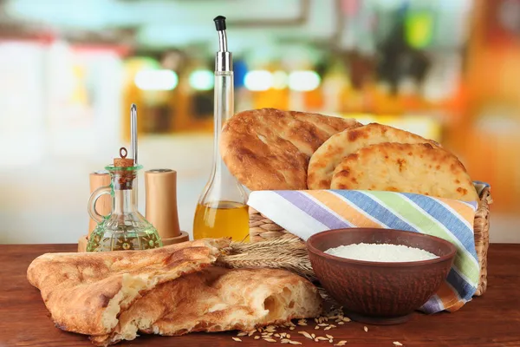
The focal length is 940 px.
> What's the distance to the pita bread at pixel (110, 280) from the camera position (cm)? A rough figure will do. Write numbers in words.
One hundred centimetres
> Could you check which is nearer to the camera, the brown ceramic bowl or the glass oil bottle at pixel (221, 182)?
The brown ceramic bowl
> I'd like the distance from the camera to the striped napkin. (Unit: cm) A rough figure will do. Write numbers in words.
One hundred ten centimetres
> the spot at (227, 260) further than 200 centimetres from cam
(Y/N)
N
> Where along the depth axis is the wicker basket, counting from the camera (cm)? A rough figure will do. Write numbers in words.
One hundred ten centimetres
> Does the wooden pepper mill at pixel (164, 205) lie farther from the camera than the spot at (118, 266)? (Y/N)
Y
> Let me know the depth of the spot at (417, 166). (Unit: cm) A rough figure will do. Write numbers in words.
One hundred sixteen centimetres
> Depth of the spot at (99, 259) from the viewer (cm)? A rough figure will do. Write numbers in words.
One hundred nine centimetres
